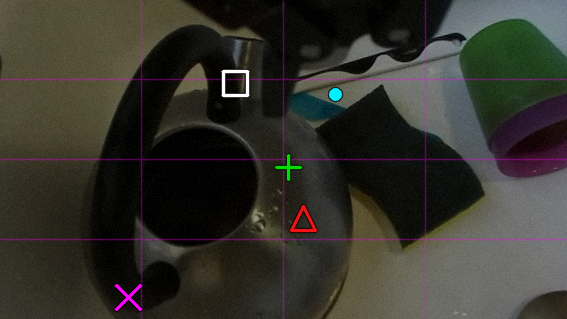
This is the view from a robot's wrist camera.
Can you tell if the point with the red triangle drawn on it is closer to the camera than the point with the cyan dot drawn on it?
yes
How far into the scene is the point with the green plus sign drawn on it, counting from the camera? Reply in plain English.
It's roughly 29.6 cm from the lens.
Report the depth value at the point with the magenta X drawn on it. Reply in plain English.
20.0 cm from the camera.
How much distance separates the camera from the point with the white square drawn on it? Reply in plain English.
It's roughly 28.2 cm from the lens.
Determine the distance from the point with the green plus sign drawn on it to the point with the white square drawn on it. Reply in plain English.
Around 5.9 cm, point to point.
